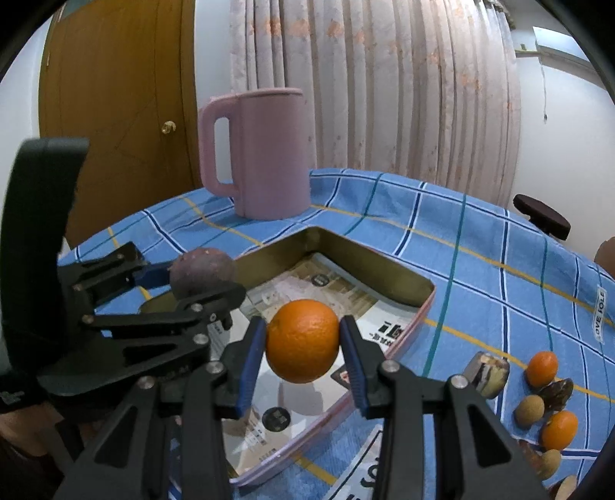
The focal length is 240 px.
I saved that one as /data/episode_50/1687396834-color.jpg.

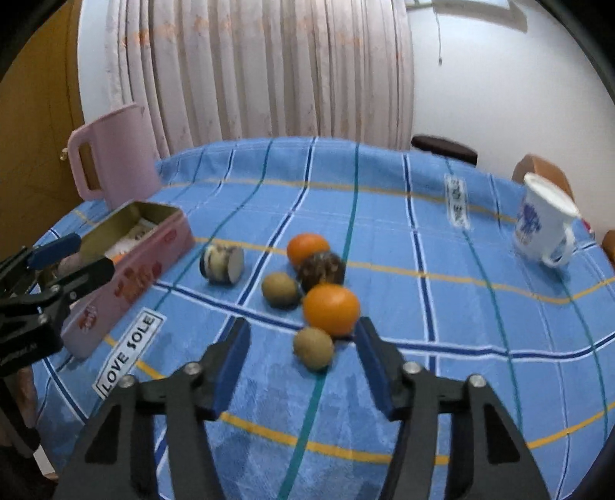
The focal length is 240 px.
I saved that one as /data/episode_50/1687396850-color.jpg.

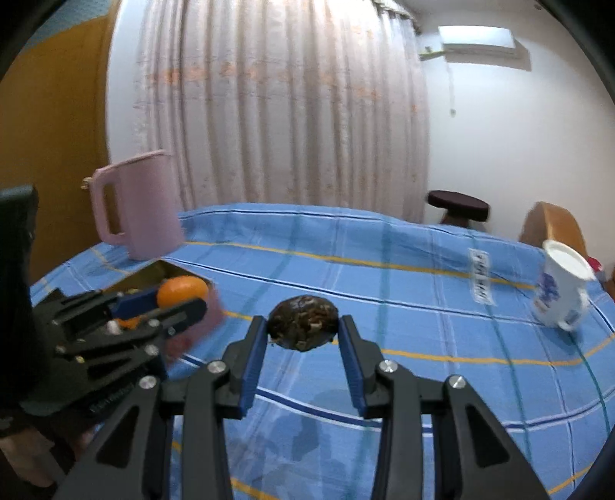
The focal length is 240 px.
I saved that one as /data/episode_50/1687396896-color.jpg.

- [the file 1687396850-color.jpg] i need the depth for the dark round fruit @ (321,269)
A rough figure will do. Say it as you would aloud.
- seventeen centimetres
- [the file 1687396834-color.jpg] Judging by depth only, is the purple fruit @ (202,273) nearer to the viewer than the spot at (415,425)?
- no
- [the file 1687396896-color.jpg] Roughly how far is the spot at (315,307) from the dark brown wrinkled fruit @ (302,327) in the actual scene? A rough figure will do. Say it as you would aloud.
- one centimetre
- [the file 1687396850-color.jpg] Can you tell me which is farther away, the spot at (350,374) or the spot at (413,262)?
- the spot at (413,262)
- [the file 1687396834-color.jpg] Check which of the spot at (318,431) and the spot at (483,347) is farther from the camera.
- the spot at (483,347)
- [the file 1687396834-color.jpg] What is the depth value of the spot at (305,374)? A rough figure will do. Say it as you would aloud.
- eleven centimetres
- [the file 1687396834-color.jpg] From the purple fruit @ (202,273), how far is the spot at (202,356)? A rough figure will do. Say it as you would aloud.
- six centimetres
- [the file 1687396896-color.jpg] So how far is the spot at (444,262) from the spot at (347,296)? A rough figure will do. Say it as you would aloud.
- sixteen centimetres
